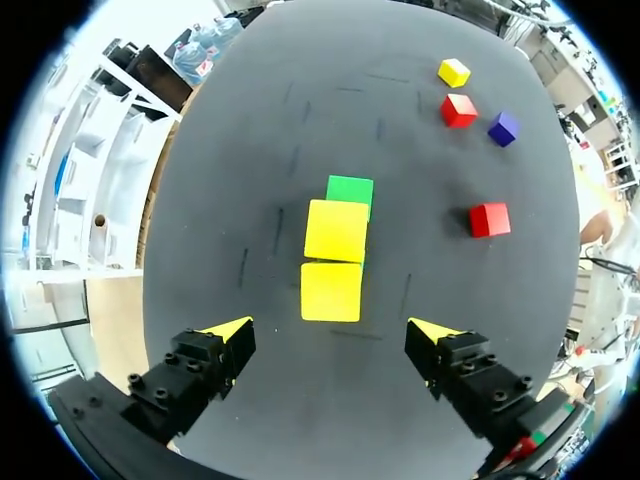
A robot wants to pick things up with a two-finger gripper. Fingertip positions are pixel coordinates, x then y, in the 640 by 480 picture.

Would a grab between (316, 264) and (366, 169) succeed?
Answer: No

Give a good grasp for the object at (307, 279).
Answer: [[296, 257], [378, 263]]

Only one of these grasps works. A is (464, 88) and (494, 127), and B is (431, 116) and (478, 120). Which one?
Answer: B

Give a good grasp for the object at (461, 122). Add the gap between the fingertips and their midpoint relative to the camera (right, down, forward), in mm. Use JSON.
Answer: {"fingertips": [[441, 95], [472, 138]], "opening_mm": 68, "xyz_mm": [151, -153, 180]}

